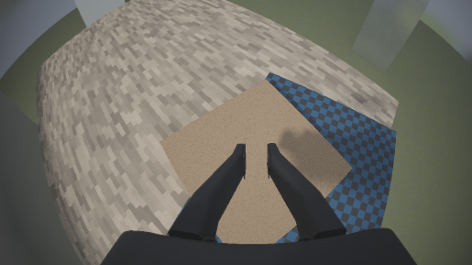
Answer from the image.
Which horizontal and vertical shift centers the end effector on the surface at <334, 115> (centimetres)? Reply in plain English. Answer: The gripper is lined up with the surface at <334, 115> once it moves 13.2 centimeters right and 0.1 centimeters up.
Which horizontal and vertical shift centers the end effector on the surface at <208, 94> (centimetres)? Reply in plain English. Answer: The gripper is lined up with the surface at <208, 94> once it moves 8.0 centimeters left and 3.2 centimeters up.
What's the approach distance from the fingertips to the box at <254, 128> (centimetres)? Reply in plain English. Answer: Measured along the approach axis, the fingertips are short of the box by 9.4 centimeters.
